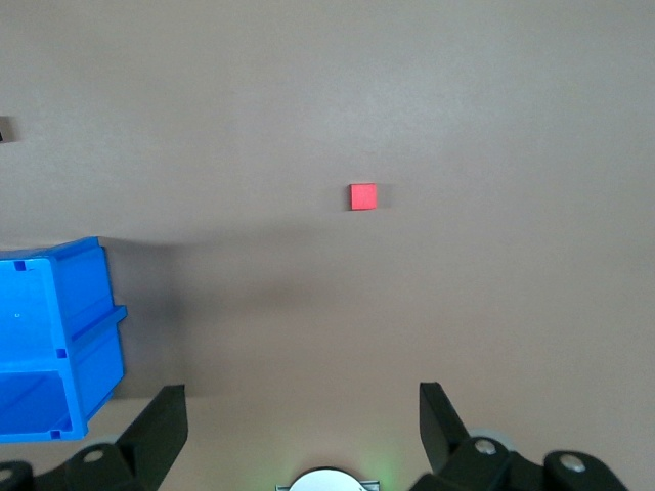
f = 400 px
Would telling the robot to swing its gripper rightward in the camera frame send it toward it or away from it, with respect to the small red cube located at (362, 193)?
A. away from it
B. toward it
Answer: B.
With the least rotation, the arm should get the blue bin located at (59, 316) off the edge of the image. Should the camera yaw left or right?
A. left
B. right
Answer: B.
